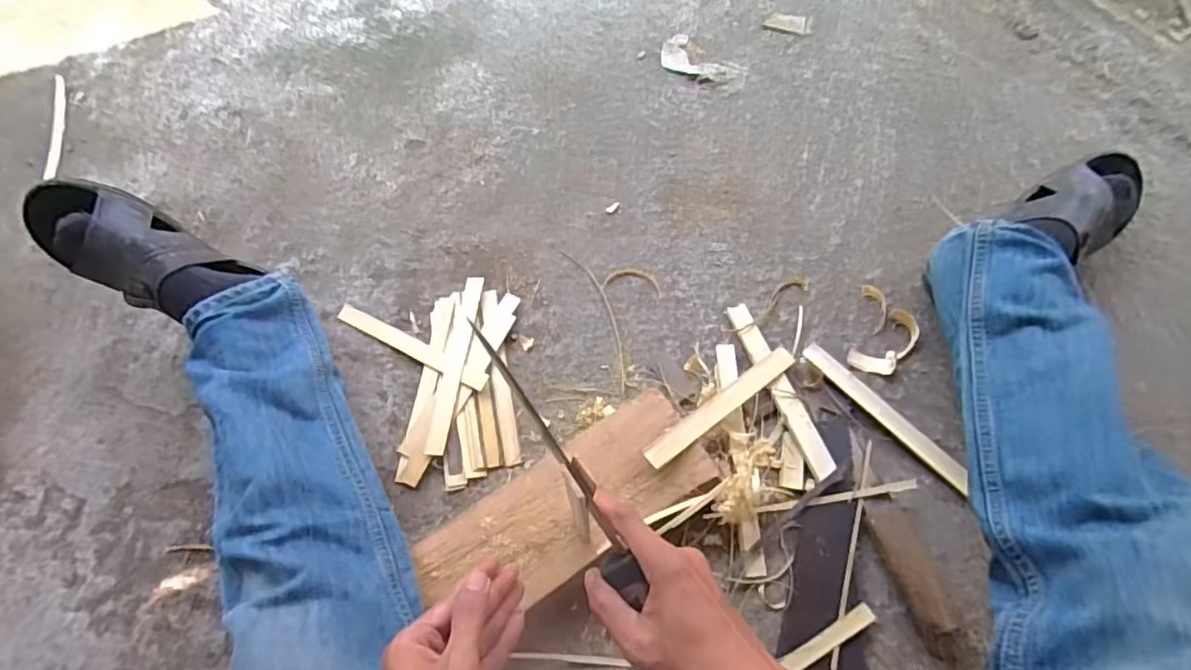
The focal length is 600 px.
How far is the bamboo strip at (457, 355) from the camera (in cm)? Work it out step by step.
Edges: (474, 277), (431, 456)
Actual size ≈ 21.9 cm
Size in the image = √((474 - 431)² + (456 - 277)²) = 184 px
Depth = focal length × actual size / size in the image = 600 × 21.9 / 184 = 71.4 cm
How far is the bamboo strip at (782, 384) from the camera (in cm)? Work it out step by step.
Edges: (735, 305), (828, 476)
Actual size ≈ 22.0 cm
Size in the image = √((828 - 735)² + (476 - 305)²) = 195 px
Depth = focal length × actual size / size in the image = 600 × 22.0 / 195 = 67.7 cm
